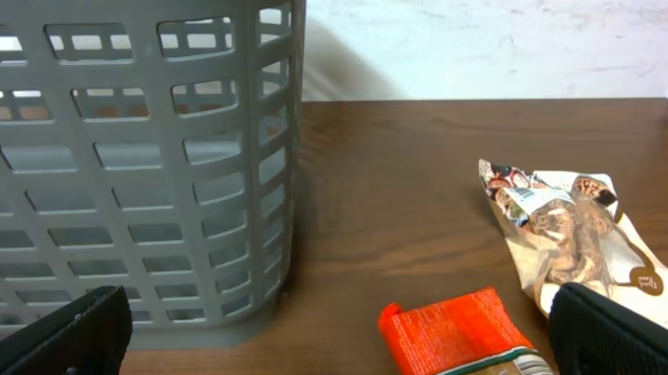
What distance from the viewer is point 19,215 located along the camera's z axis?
17.9 cm

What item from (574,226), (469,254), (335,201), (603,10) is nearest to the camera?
(574,226)

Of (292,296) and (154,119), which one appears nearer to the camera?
(154,119)

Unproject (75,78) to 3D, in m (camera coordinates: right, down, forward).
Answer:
(-0.090, -0.038, 0.140)

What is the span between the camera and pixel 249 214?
0.660 ft

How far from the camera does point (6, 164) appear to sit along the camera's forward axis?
0.162 meters

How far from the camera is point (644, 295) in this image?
1.003 feet

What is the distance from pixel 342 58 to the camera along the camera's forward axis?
1.936 feet

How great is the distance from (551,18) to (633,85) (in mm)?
188

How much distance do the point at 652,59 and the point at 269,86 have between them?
0.666m

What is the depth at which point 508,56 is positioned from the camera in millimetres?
588

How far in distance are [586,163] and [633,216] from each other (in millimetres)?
101

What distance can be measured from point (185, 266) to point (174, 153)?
0.076 metres

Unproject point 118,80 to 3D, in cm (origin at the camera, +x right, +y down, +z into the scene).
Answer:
(-7.6, -3.8, 14.2)

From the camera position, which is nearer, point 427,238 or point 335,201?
point 427,238

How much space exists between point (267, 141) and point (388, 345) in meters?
0.162

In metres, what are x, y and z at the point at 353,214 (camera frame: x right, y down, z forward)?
(0.019, 0.026, 0.394)

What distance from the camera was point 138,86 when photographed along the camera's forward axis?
144mm

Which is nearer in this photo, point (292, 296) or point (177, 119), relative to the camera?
point (177, 119)

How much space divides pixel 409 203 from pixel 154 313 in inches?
10.09

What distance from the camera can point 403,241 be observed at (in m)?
0.362

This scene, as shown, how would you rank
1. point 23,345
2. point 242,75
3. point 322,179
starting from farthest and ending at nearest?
point 322,179 > point 242,75 > point 23,345

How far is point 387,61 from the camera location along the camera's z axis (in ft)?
1.947
